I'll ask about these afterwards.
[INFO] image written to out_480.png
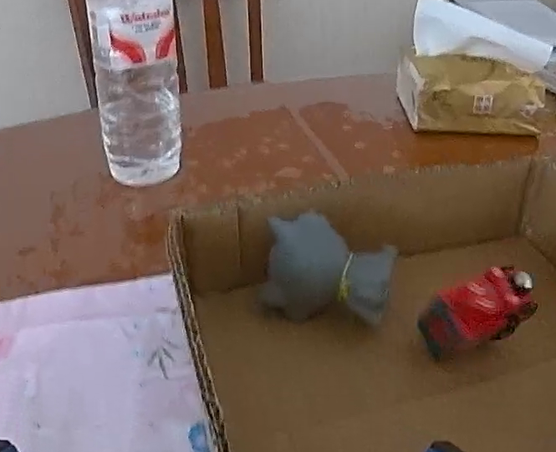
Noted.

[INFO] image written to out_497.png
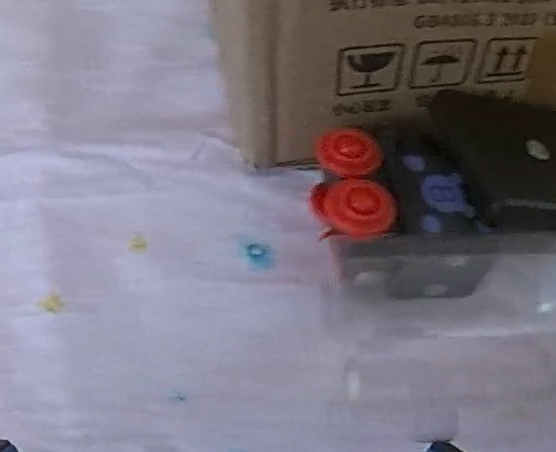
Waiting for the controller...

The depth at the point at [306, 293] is 18.5 cm.
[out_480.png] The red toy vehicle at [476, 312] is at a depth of 29.7 cm.
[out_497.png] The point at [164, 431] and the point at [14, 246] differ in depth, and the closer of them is the point at [164, 431].
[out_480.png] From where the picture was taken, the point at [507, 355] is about 32.5 cm away.
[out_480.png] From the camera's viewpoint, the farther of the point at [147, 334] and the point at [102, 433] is the point at [147, 334].
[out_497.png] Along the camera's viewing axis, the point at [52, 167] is 20.9 cm out.
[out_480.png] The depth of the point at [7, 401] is 30.7 cm.
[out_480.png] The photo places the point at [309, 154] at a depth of 53.6 cm.
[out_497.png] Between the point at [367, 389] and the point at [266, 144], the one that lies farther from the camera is the point at [266, 144].
